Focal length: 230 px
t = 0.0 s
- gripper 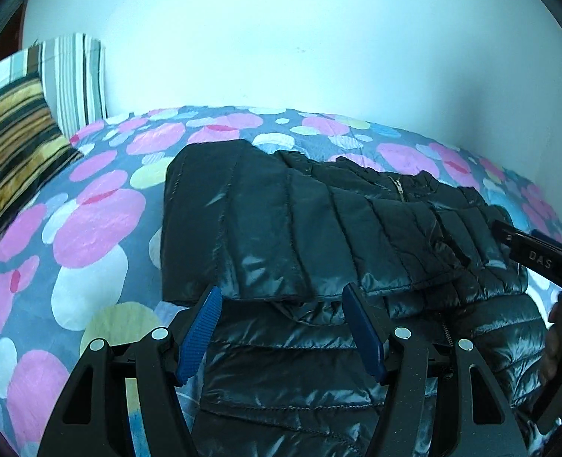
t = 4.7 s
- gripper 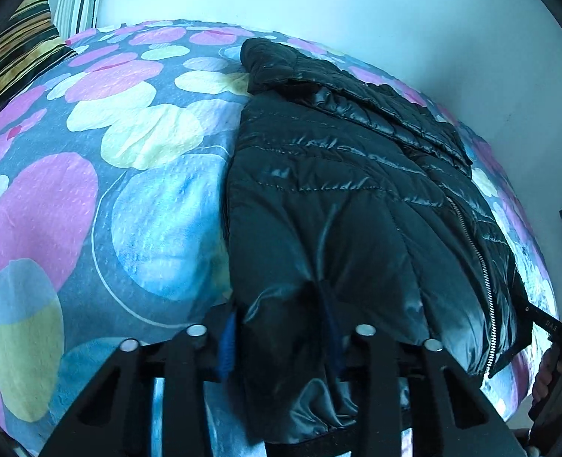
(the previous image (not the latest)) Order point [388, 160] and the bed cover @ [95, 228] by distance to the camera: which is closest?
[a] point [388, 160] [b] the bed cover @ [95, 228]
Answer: [b] the bed cover @ [95, 228]
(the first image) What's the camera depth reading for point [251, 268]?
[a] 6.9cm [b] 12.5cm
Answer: [b] 12.5cm
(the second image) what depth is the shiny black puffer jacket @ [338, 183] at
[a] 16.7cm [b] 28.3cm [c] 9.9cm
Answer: [a] 16.7cm
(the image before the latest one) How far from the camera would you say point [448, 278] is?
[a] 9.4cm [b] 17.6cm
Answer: [b] 17.6cm
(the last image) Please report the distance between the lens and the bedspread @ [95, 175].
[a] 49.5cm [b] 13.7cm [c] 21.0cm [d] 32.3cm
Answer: [b] 13.7cm
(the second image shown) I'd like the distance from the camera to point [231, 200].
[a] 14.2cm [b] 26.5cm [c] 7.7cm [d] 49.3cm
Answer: [a] 14.2cm
